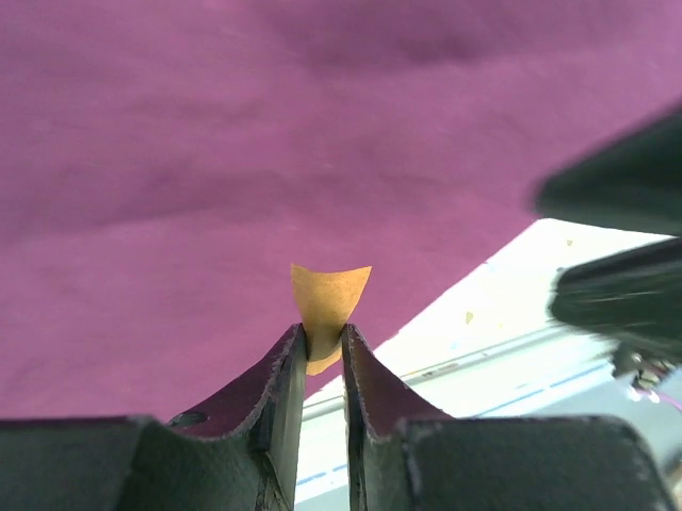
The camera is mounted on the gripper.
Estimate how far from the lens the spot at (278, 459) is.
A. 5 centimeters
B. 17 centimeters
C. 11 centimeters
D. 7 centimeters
D.

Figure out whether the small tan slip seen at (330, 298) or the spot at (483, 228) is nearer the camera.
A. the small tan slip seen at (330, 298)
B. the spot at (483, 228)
A.

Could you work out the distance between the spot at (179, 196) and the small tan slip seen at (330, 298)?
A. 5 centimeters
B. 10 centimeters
B.

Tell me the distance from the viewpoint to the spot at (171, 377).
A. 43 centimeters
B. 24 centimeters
B.

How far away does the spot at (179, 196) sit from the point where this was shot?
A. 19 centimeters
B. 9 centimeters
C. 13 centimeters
A.

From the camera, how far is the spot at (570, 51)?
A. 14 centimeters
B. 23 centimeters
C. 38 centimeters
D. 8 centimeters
B.

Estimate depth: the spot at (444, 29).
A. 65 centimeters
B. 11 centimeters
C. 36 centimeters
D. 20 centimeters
D.

